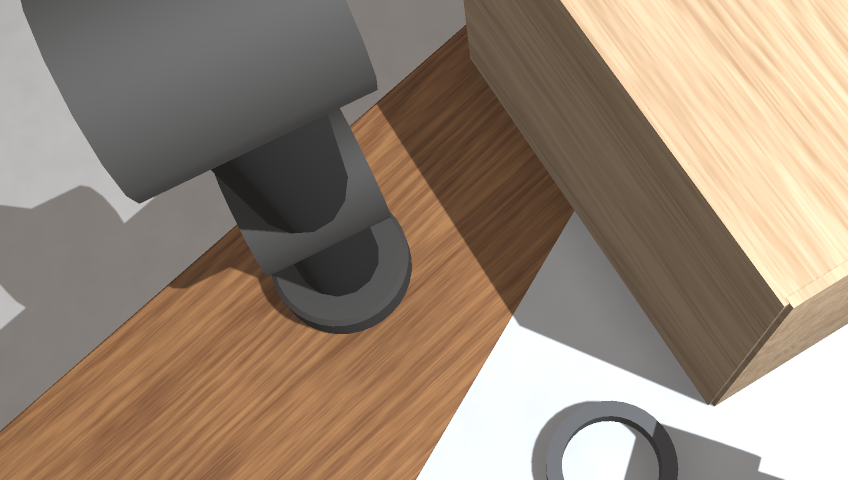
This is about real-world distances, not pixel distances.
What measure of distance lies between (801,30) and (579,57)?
13.4cm

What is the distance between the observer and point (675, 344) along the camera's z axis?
3.040 feet

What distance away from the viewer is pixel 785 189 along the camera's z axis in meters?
0.668

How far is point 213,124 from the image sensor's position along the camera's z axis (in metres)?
0.392

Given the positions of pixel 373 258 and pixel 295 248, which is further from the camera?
pixel 373 258

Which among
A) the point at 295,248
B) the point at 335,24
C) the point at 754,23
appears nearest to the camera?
the point at 335,24

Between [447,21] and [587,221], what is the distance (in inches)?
33.24

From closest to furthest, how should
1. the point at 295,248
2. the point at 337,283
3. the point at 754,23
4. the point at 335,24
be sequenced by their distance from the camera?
the point at 335,24 → the point at 754,23 → the point at 295,248 → the point at 337,283

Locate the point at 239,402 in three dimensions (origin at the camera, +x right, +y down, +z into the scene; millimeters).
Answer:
(-152, 133, 973)

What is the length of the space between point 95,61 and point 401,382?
0.623m

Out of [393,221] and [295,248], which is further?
[393,221]

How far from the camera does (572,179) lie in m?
0.943

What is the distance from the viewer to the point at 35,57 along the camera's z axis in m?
1.800

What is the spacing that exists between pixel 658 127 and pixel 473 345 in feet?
1.102

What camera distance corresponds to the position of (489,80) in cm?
102.7

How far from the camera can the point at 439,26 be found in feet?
5.753

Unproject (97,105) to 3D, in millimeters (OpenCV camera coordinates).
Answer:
(-104, -43, 376)

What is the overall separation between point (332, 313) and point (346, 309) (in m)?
0.012

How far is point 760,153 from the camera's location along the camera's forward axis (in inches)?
26.60

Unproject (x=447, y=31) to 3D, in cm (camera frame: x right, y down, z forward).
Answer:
(3.5, -30.8, 175.0)

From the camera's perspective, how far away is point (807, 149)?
67.4 centimetres

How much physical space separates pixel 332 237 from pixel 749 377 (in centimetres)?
33.0
